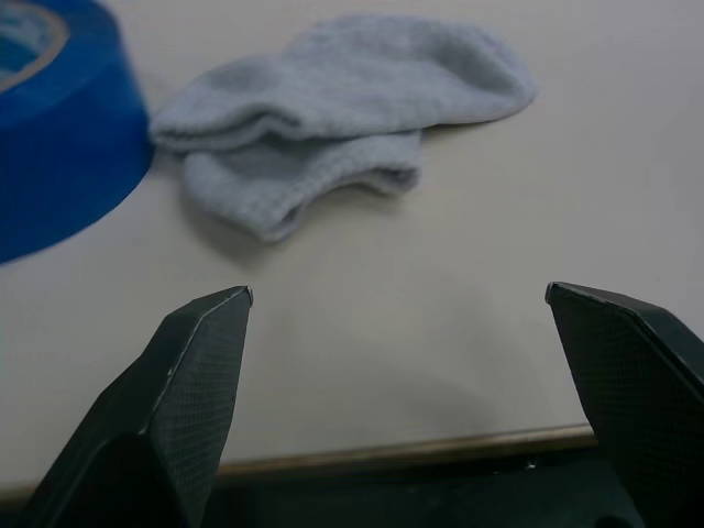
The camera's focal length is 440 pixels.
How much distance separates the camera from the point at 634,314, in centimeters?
~7.0 cm
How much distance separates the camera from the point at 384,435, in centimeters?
~11.0 cm
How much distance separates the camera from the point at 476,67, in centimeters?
~22.1 cm
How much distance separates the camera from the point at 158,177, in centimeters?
~17.9 cm
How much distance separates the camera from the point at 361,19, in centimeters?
~24.4 cm
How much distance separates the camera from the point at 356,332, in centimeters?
~12.7 cm
